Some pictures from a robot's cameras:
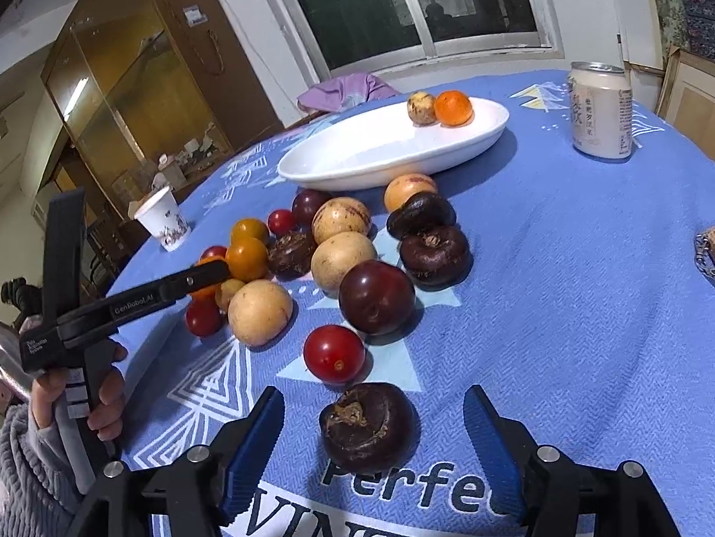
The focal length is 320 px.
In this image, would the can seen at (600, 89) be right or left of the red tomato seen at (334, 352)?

right

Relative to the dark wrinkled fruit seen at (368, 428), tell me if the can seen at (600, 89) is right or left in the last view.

right

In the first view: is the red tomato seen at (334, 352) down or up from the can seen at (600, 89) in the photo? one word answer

down

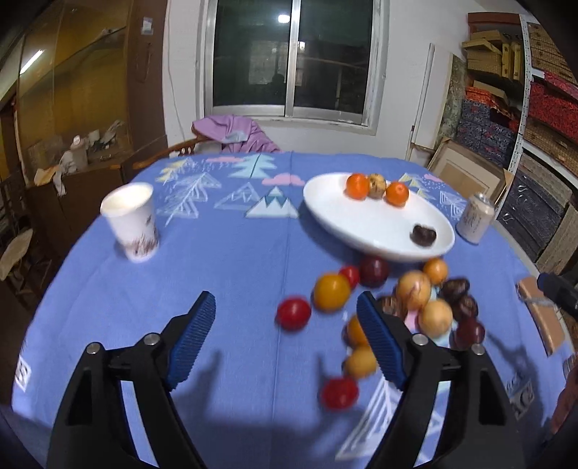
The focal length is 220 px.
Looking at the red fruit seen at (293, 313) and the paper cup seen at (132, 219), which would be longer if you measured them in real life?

paper cup

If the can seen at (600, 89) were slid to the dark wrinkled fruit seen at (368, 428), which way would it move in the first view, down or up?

down

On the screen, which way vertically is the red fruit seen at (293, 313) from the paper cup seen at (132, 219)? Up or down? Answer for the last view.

down

